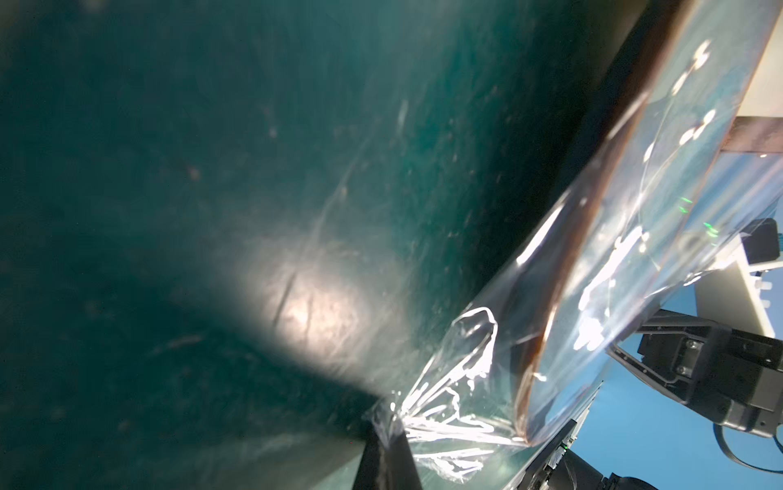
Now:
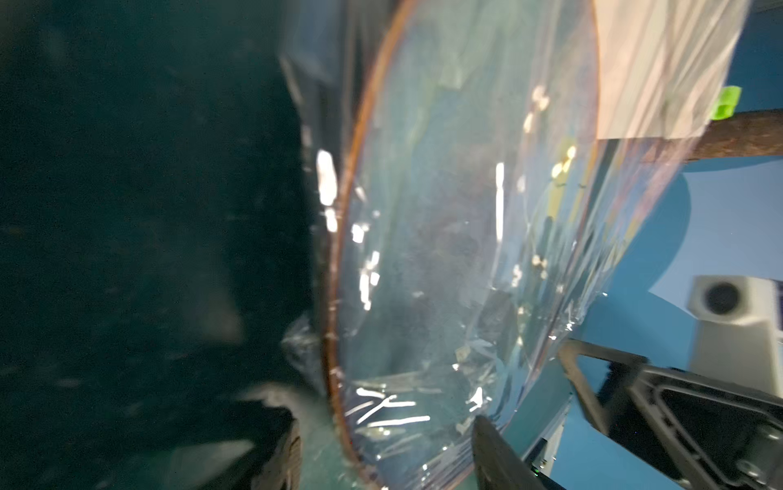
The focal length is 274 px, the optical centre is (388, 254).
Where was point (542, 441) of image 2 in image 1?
[571, 422]
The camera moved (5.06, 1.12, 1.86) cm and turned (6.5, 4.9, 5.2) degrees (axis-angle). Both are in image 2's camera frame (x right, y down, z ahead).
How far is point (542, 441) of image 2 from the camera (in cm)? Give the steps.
In image 1: (571, 422)
Lens distortion: small, but non-square pixels can throw off triangulation
Estimated depth ≈ 47.1 cm
